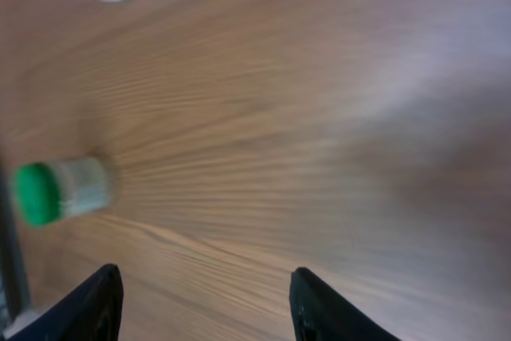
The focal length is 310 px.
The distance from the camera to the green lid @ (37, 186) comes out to 303mm.
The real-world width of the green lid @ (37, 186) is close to 46mm.
